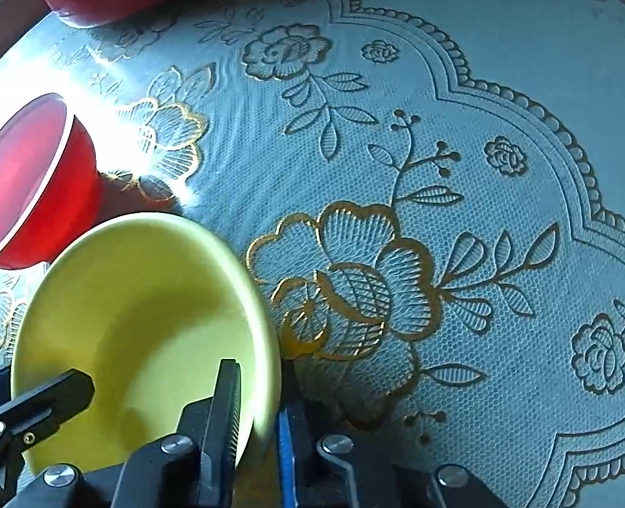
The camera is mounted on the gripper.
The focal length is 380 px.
Q: I'd like to know the distance between point (484, 446) and the patterned mat @ (479, 222). Report lengths in centimetres.
A: It comes to 8.8 cm.
Q: Along the viewing direction, how far away is the patterned mat @ (479, 222)? Report lengths in centimetres.
A: Its depth is about 14.8 cm.
Q: Distance from camera to point (429, 201) minus distance to point (555, 319): what is it? Report lengths in centimetres.
A: I'd say 2.9 cm.
Q: Length of the straight line joining point (241, 52) and point (429, 201)? Report lengths in centimetres.
A: Straight line: 15.7 cm.
Q: Please determine how far apart point (238, 262) and point (555, 319) are. Report lengths in centimetres.
A: 12.4 cm
Q: Would point (484, 446) be farther from the viewpoint than point (280, 57)? (yes/no)
A: no
Q: Measure the straight-line distance from point (280, 57) to point (4, 298). Report lengths in centimetres.
A: Approximately 24.5 cm.
